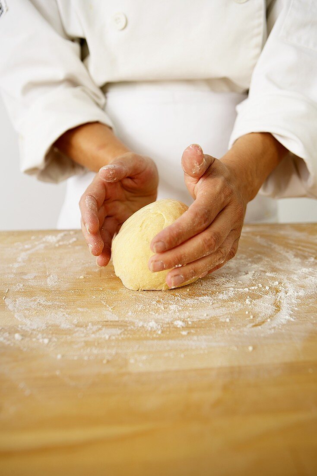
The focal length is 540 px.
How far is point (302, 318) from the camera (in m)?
0.612
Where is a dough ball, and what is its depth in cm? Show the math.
Pixel: (140, 242)
Edges: (127, 287), (160, 200)
Apparent span = sqrt((160 - 127)^2 + (287 - 200)^2) = 93 px
Real span ≈ 12.0 cm
Distance from the camera = focal length * real span / apparent span = 540 * 12.0 / 93 = 69.7 cm
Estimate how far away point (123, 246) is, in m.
0.709
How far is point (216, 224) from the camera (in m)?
0.657
